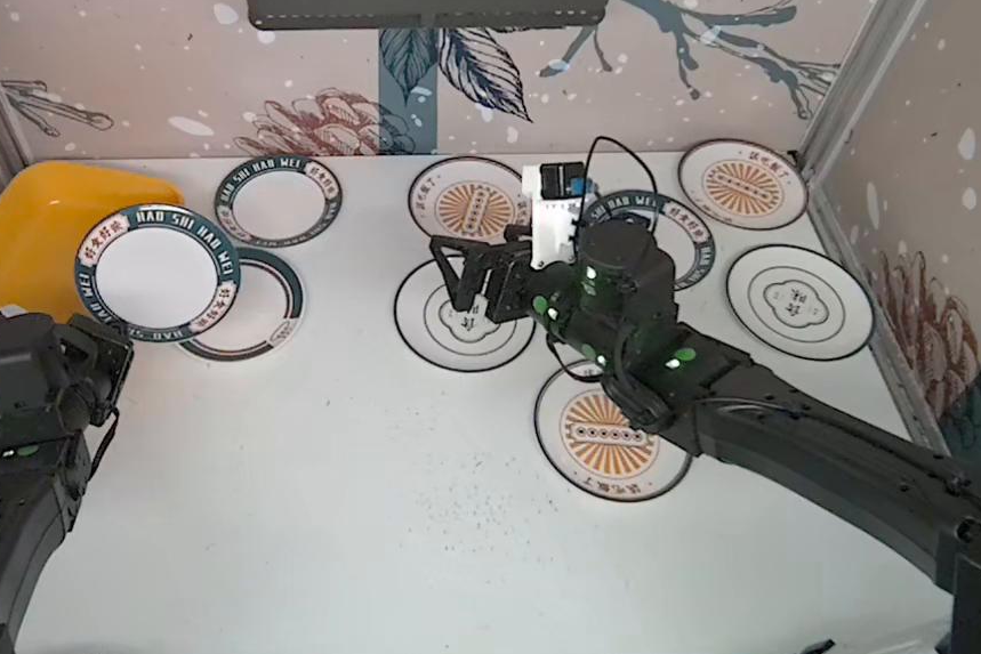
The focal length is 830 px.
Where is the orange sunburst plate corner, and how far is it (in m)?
(739, 185), 1.189 m
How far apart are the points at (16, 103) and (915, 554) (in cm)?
114.5
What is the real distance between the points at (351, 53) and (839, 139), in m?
0.715
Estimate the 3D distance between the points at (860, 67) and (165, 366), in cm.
98.8
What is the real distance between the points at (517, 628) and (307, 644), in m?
0.208
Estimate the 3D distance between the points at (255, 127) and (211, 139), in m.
0.071
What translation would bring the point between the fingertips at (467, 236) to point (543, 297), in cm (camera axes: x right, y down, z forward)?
5.2, 5.1, -10.3
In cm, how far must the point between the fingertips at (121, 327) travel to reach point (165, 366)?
15.1
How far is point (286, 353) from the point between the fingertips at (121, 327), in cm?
21.4
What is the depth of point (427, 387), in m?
0.989
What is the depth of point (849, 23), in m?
1.084
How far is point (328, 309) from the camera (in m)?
1.054
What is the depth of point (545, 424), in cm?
94.6
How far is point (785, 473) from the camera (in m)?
0.657
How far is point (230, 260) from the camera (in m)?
0.957
